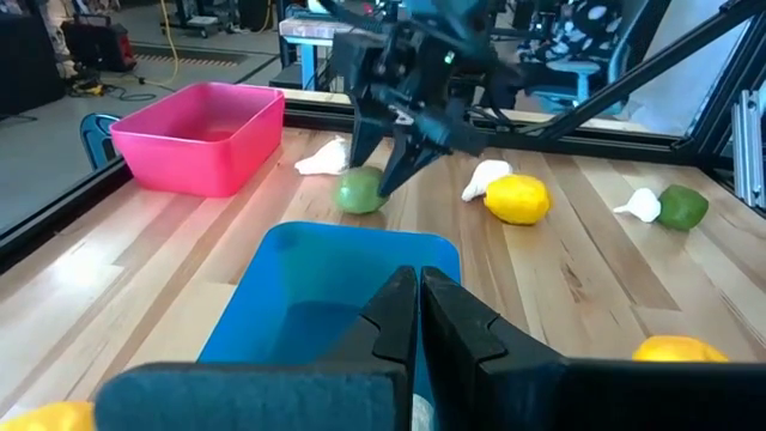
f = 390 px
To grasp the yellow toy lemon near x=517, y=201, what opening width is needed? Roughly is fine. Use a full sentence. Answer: The yellow toy lemon near x=517, y=201 has a width of 0.06 m.
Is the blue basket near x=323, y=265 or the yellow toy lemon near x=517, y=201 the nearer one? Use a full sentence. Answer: Of the blue basket near x=323, y=265 and the yellow toy lemon near x=517, y=201, the shallower in depth is the blue basket.
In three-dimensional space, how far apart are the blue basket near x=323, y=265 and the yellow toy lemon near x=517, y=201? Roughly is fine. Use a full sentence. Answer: A string stretched from the blue basket near x=323, y=265 to the yellow toy lemon near x=517, y=201 would measure 0.21 m.
